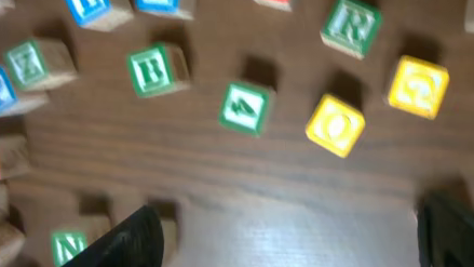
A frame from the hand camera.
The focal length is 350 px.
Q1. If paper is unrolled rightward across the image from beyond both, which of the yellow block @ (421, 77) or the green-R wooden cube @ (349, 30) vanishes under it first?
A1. The green-R wooden cube.

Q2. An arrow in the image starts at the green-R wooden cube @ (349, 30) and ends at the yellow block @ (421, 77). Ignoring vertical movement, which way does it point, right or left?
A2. Right.

